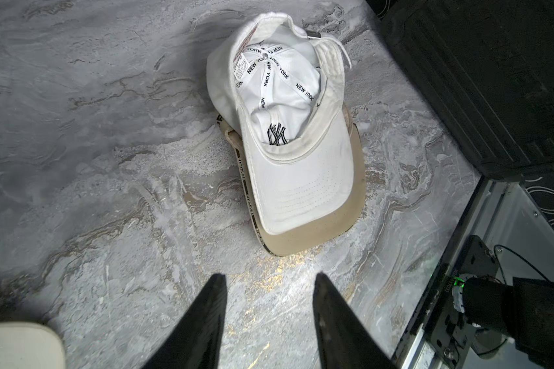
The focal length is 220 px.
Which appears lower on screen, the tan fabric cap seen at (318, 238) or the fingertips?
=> The fingertips.
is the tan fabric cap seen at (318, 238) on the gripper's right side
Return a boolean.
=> True
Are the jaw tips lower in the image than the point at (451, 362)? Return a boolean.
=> False.
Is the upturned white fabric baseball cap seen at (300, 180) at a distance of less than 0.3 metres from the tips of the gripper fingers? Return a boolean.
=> True
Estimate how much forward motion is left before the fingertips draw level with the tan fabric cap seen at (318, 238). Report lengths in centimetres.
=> Approx. 14.9 centimetres.
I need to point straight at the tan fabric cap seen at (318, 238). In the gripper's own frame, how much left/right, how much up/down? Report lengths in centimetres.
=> Right 6.2 centimetres and down 12.2 centimetres.
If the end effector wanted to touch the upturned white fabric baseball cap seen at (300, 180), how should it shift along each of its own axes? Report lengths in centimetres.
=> Right 4.0 centimetres, down 6.0 centimetres and forward 18.3 centimetres.
